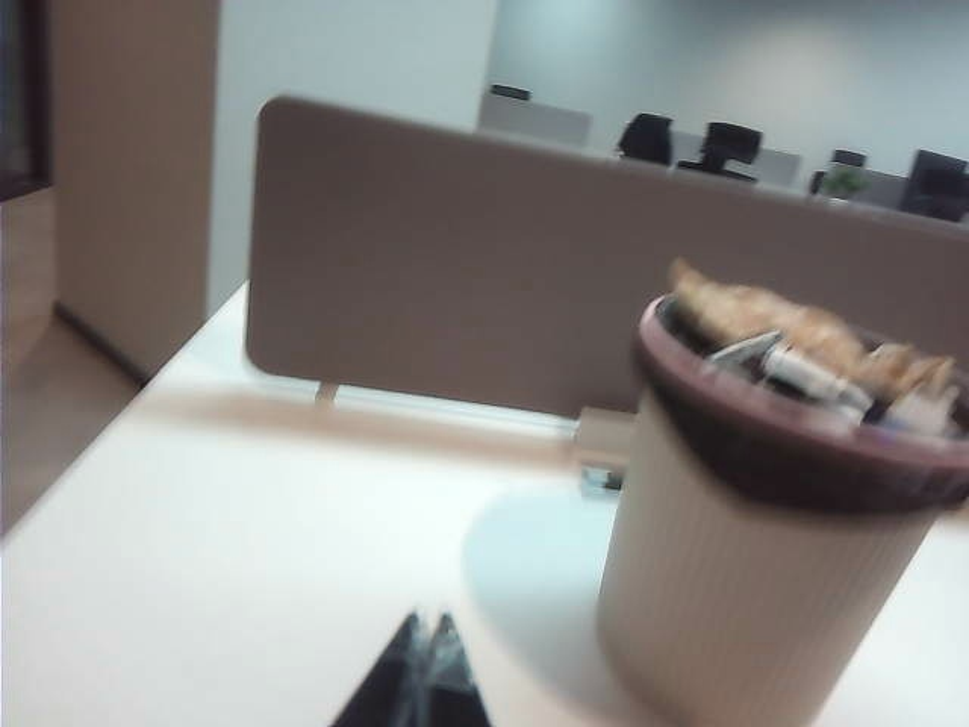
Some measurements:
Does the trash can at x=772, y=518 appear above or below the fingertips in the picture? above
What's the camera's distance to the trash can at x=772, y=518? 427 millimeters
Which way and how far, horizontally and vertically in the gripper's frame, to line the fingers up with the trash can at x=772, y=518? right by 177 millimeters and down by 211 millimeters
